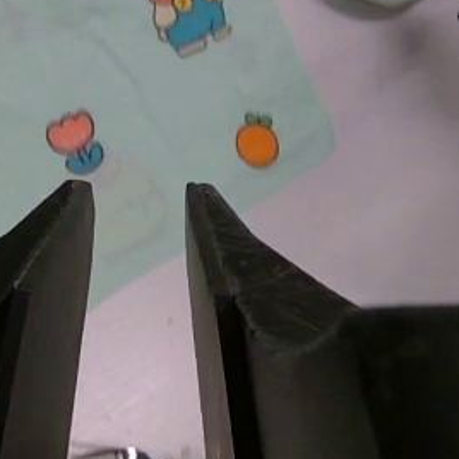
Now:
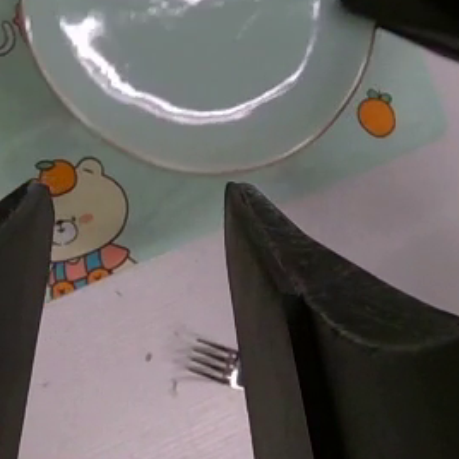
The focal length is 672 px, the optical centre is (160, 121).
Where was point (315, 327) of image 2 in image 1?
on the gripper
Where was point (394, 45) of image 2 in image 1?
[272, 58]
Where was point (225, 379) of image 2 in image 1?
out of view
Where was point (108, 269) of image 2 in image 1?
out of view
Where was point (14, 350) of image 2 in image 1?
on the gripper
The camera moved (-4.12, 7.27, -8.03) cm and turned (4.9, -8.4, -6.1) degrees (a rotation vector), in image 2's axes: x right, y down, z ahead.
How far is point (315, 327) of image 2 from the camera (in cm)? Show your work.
Same point in image 1: it moves with the camera, so can't triangulate
Depth ≈ 6.9 cm
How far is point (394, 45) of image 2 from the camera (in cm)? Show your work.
Same point in image 1: (272, 58)
Lens distortion: small
With the camera's turn undone = (272, 58) rotated by (-4.9, 8.4, 6.1) degrees = (379, 132)
Shift in y = 132 − 45 = 87 px
Pixels from centre = 132 − 121 = 11 px
Depth = (focal length × move down − pixels from centre × move ahead) ÷ shift = (672 × 7.27 − 11 × (-8.03)) ÷ 87 = (4885.44 − (-88.33)) ÷ 87 = 4973.77 ÷ 87 = 57.2 cm
